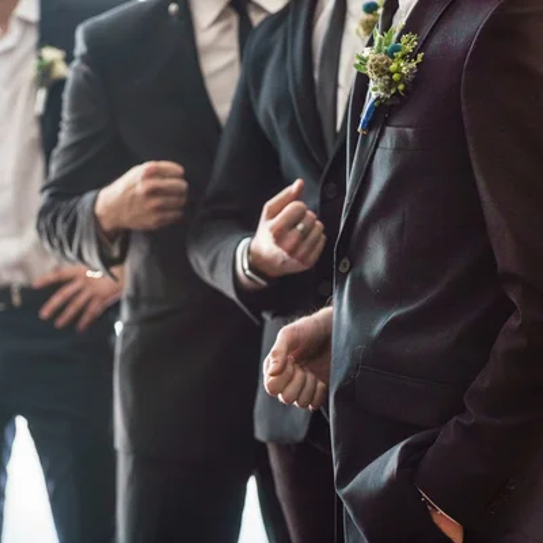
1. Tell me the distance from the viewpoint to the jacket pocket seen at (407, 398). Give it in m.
2.222 metres
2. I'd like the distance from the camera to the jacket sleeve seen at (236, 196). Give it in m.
2.719 metres
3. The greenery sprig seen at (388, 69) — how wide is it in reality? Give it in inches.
3.1 inches
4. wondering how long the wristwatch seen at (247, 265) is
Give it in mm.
75 millimetres
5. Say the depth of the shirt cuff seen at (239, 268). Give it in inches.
103.9 inches
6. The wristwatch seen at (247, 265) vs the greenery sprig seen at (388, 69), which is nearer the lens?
the greenery sprig
